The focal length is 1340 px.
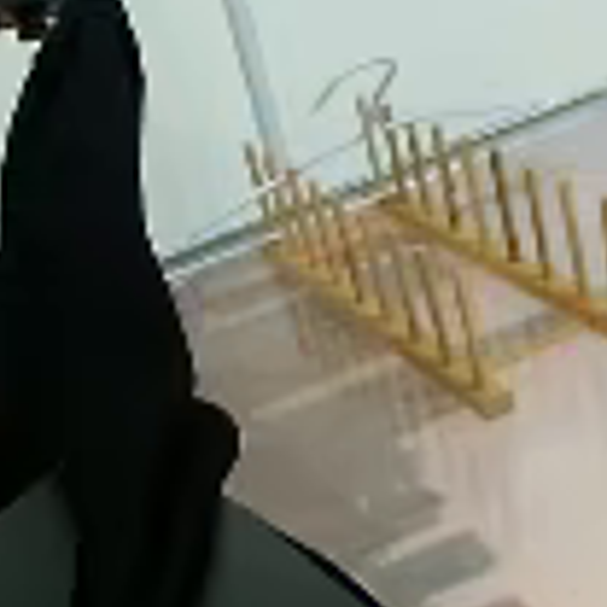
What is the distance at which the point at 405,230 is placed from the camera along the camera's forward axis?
1.128 meters

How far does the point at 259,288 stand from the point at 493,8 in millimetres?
387

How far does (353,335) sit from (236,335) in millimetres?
98

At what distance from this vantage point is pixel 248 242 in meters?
1.195

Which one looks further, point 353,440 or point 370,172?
point 370,172

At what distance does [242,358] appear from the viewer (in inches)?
39.44

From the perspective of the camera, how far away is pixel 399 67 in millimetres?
1287

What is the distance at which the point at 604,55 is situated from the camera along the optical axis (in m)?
1.351

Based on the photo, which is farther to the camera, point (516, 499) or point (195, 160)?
point (195, 160)

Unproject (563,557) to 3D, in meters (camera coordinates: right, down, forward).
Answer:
(0.134, 0.133, 0.721)

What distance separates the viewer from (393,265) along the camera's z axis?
1.074 meters

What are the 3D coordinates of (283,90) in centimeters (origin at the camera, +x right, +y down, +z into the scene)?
(-2.0, -19.8, 125.5)

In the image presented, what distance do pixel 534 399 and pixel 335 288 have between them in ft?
0.781

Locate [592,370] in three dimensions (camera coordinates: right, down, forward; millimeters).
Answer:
(180, 43, 879)

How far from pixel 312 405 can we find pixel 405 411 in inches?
2.68

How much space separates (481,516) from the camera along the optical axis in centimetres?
76.7

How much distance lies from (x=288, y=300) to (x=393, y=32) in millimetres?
333

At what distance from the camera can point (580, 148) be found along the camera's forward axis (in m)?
1.206

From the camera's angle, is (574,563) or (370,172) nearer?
(574,563)

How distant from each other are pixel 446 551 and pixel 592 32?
0.738 metres

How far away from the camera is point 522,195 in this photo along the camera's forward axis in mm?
1136
